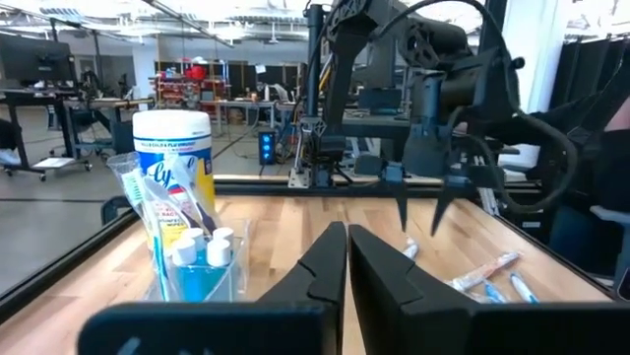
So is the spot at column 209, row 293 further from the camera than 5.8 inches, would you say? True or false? true
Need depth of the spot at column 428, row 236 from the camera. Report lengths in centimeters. 56.0 centimeters
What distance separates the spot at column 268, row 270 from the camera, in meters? 0.429 meters
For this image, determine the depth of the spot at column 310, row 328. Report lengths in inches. 1.4 inches
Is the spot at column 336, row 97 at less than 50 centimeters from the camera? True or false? false
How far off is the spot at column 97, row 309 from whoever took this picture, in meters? 0.341 meters
